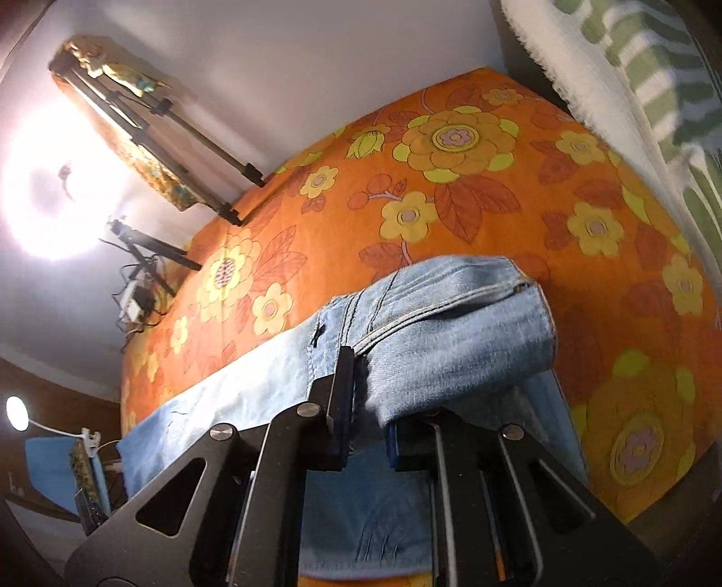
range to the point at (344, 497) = 20 cm
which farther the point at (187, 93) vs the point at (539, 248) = the point at (187, 93)
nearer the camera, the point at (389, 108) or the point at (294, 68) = the point at (294, 68)
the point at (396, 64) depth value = 36 cm
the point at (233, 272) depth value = 41 cm
